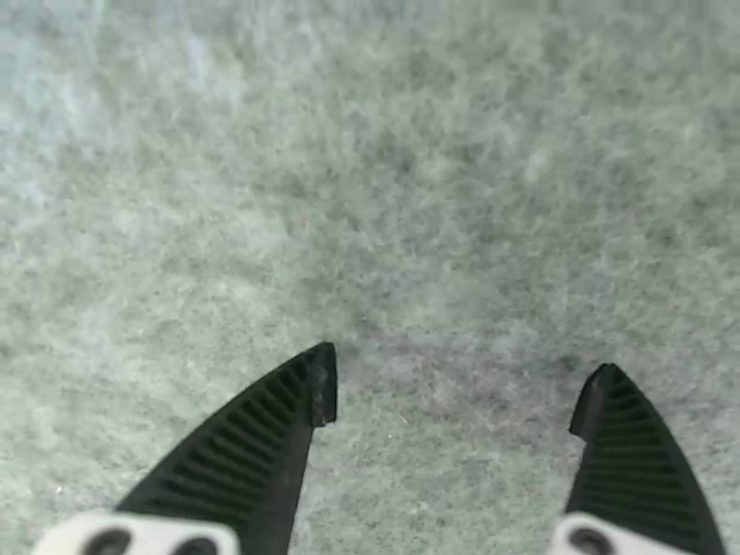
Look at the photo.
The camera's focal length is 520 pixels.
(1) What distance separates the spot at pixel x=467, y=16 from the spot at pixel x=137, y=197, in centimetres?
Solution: My estimate is 7.3 cm.
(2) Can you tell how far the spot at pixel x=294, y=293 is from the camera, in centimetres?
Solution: Looks like 11.6 cm.
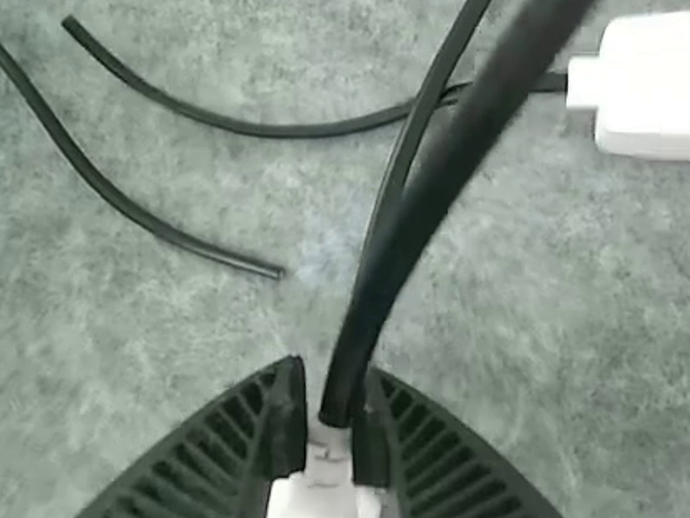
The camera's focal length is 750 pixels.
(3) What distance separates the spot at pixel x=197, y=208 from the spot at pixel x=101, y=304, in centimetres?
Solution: My estimate is 3.4 cm.
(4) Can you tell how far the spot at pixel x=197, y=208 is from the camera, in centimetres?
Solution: Looks like 19.4 cm.
